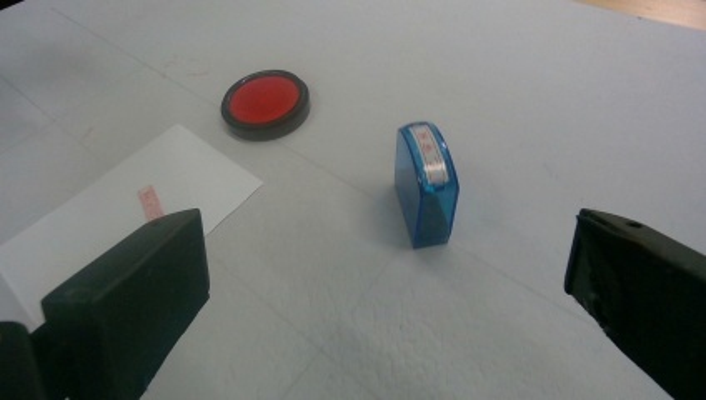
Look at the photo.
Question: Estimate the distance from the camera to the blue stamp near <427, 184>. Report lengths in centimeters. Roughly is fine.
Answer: 18

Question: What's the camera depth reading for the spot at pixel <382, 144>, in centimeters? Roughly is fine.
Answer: 26

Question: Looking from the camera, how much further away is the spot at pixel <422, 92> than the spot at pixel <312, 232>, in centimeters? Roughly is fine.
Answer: 6

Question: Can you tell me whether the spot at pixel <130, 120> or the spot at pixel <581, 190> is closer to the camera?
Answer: spot at pixel <581, 190>

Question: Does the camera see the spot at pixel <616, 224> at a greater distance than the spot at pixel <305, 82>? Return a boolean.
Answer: False

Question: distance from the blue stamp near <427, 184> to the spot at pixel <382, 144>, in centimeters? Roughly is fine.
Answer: 9

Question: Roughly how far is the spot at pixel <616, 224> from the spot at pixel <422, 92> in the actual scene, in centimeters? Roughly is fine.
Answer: 23

